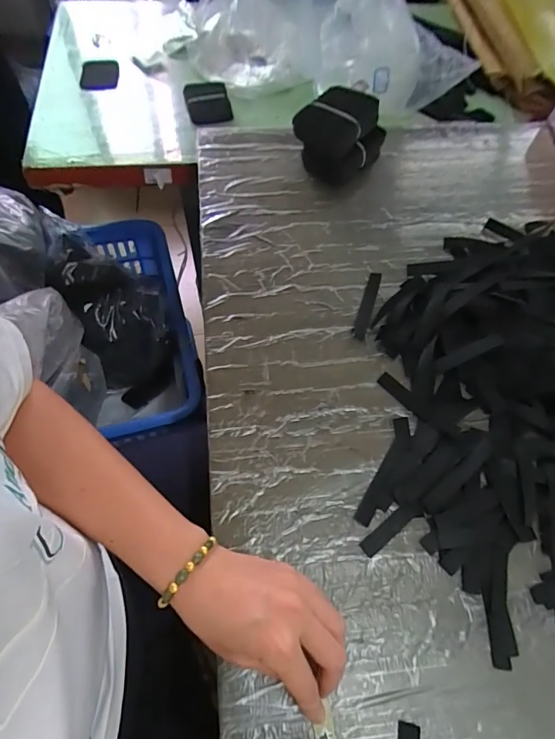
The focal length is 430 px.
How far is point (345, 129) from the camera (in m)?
0.547
